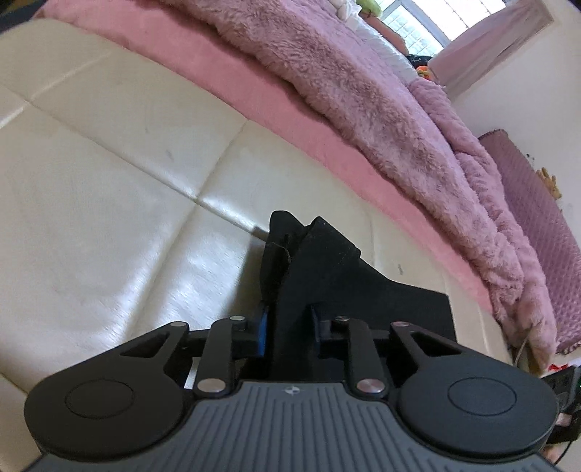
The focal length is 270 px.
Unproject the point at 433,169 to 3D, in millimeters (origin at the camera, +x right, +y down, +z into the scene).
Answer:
(249, -130, 419)

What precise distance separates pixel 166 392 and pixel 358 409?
0.150 ft

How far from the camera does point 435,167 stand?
1.374 ft

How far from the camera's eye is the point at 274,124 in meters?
0.327

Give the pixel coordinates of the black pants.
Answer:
[320, 264]

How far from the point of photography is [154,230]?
16.9cm

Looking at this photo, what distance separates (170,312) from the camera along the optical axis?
152 millimetres

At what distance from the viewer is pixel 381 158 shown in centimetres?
39.9

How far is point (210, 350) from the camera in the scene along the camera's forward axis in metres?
0.077

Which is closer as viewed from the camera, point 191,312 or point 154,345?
point 154,345

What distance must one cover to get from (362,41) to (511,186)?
150.6 centimetres

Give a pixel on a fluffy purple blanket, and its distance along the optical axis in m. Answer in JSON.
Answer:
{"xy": [381, 101], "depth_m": 0.352}

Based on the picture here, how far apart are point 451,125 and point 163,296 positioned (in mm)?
1662

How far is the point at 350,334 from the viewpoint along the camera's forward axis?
0.089m

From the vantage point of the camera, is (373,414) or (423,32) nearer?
(373,414)

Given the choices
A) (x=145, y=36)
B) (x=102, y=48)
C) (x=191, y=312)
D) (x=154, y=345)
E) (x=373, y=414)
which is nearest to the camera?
(x=373, y=414)

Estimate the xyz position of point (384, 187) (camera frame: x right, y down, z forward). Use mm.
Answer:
(149, -89, 413)

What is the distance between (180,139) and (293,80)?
0.196 m

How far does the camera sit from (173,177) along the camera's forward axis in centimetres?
19.8
